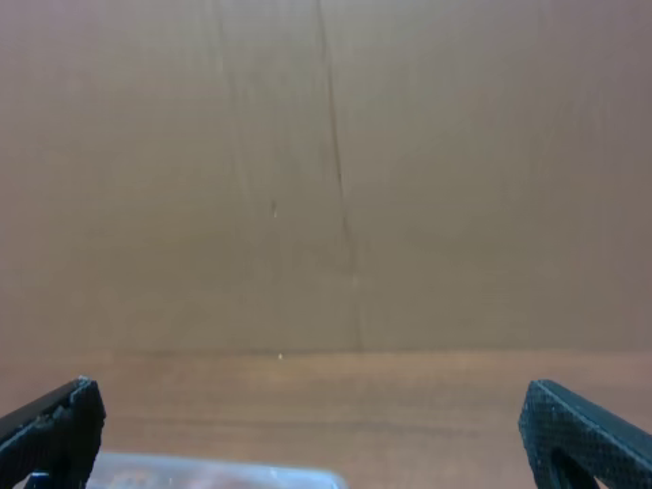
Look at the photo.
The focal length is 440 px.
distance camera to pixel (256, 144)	0.60 meters
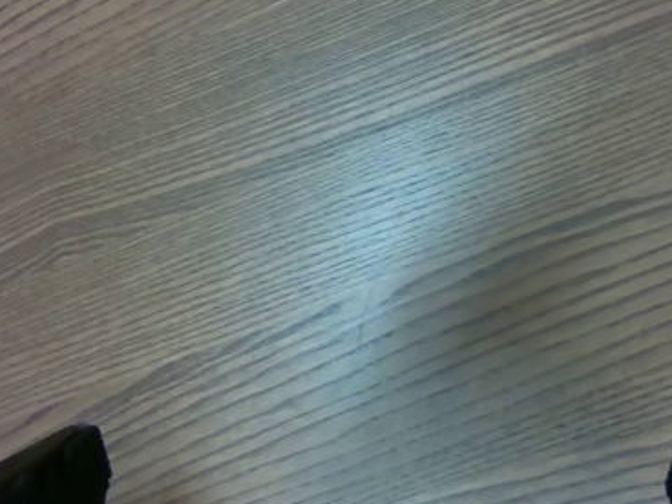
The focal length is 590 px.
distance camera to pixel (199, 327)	0.36 meters
